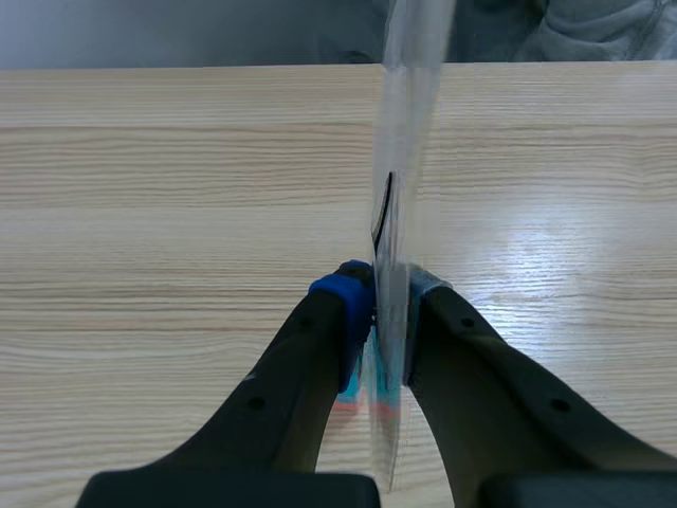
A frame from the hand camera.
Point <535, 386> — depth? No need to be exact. around 7 centimeters
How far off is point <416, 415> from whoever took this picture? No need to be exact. around 21 centimeters
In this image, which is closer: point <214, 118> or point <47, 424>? point <47, 424>
